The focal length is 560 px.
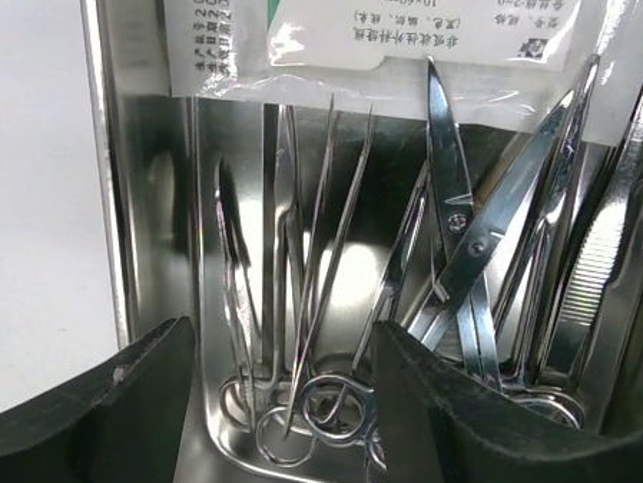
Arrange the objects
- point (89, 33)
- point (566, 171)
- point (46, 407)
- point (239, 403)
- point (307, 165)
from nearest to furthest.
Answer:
point (46, 407)
point (89, 33)
point (566, 171)
point (307, 165)
point (239, 403)

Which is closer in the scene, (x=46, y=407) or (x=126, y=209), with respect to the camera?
(x=46, y=407)

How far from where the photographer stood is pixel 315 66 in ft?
0.524

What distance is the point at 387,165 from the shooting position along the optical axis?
6.89 inches

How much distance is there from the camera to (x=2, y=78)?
19.4 centimetres

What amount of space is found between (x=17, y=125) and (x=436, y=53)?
5.83 inches

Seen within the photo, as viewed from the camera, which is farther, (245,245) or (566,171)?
(245,245)

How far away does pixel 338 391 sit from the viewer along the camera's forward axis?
7.84 inches

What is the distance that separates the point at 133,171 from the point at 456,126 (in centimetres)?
9.1

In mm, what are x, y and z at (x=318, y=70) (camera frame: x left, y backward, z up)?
(1, -160, 48)

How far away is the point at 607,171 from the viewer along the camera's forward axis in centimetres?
15.9

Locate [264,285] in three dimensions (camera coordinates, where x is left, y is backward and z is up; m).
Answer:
(0.020, -0.199, -0.016)

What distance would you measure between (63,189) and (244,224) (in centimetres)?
7.1

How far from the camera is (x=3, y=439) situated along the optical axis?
6.5 cm

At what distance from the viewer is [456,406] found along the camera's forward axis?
0.267ft

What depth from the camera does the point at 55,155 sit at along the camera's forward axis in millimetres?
201

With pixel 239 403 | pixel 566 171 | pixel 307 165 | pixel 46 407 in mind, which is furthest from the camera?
pixel 239 403

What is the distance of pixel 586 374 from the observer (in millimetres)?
180

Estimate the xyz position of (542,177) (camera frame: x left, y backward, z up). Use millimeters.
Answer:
(-63, -163, 18)

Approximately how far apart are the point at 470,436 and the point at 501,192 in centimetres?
10.3

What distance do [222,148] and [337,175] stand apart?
3.9 cm

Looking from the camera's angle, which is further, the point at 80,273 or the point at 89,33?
the point at 80,273

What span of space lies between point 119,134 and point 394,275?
0.096 m
